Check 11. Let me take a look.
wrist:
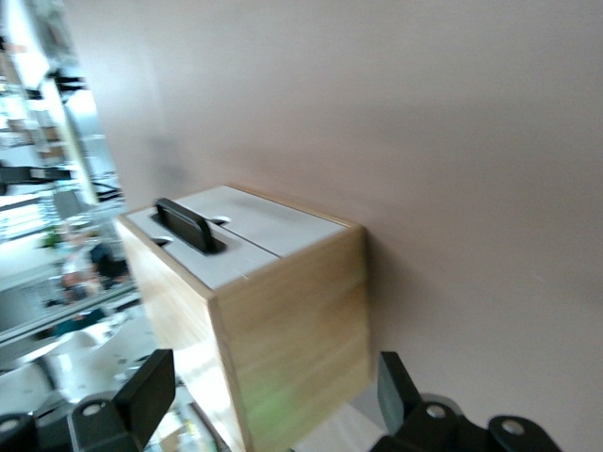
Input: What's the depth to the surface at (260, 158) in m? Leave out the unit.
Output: 0.559
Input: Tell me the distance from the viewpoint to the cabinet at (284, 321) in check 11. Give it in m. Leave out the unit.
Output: 0.388
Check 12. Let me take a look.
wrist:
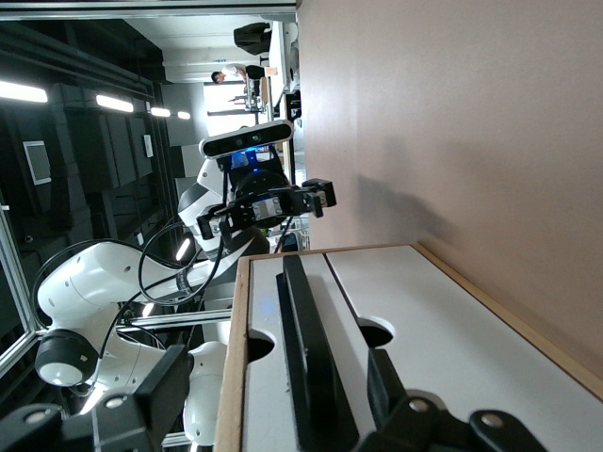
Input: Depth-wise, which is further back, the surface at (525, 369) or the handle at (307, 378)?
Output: surface at (525, 369)
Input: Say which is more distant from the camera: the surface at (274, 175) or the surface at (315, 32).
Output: surface at (315, 32)
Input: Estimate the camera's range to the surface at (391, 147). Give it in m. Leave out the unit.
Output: 0.488
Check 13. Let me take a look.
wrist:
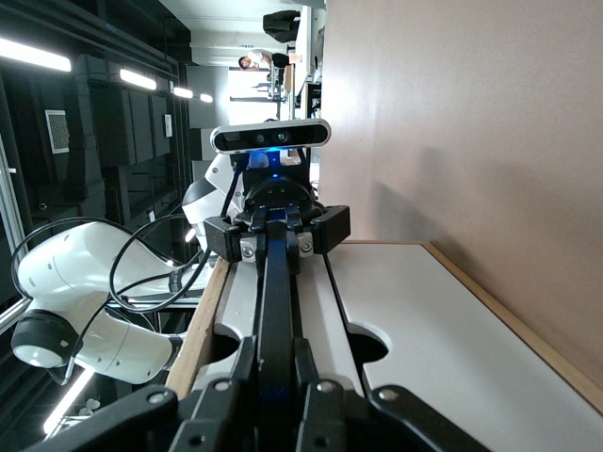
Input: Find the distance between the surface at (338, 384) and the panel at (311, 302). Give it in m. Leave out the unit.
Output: 0.110
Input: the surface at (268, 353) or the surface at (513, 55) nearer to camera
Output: surface at (268, 353)
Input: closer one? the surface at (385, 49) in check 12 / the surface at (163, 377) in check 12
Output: surface at (163, 377) in check 12
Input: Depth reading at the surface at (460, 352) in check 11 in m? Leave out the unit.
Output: 0.376
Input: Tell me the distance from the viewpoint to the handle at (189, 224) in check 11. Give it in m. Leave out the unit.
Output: 0.422
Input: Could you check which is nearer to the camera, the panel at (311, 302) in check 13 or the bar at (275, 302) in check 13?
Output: bar
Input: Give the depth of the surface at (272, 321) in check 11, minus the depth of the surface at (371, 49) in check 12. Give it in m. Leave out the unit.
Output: -0.148
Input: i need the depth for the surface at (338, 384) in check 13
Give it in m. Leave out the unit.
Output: 0.122
